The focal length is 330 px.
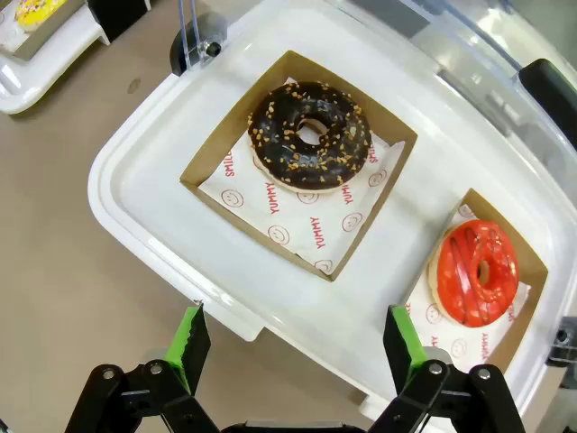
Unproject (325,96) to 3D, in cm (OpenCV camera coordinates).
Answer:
(2.8, -9.7, 23.7)

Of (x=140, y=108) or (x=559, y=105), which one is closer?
(x=559, y=105)

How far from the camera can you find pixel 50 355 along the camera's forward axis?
21.2 centimetres

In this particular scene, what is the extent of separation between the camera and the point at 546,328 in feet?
0.85

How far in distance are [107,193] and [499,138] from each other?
1.221ft

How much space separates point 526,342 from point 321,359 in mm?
225

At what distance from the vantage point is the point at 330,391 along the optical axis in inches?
9.48

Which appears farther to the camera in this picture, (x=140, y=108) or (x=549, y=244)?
(x=549, y=244)

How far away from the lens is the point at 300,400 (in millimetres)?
237

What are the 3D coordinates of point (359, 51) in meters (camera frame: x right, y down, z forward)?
(0.070, -0.171, 0.290)

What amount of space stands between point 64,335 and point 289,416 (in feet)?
0.66

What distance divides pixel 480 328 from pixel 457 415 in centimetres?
21.8

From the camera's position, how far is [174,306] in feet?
0.77

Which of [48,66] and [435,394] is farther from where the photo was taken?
[48,66]

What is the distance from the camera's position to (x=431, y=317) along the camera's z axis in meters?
0.25

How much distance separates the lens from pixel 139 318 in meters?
0.23

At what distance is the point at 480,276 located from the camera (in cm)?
24.8

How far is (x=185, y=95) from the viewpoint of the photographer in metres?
0.24

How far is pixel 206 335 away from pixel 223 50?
9.13 inches

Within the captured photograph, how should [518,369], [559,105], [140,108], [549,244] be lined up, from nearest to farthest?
[559,105] → [140,108] → [518,369] → [549,244]

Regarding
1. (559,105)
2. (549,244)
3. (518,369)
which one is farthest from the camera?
(549,244)

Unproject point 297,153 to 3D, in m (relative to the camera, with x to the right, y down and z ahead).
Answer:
(0.006, -0.048, 0.223)

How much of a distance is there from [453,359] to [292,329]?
15.3cm
